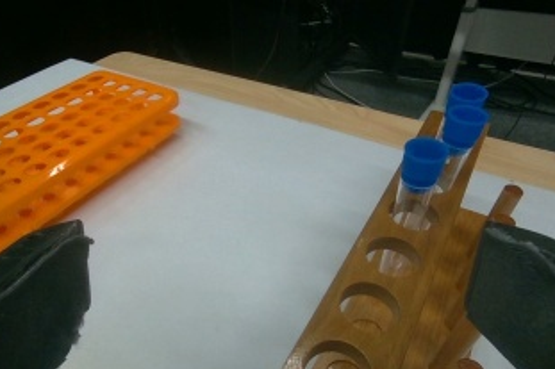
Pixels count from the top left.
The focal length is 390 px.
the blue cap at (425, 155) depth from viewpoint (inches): 6.2
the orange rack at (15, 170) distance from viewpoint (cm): 30.0
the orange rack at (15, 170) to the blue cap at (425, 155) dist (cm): 28.7
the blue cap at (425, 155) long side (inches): 0.8
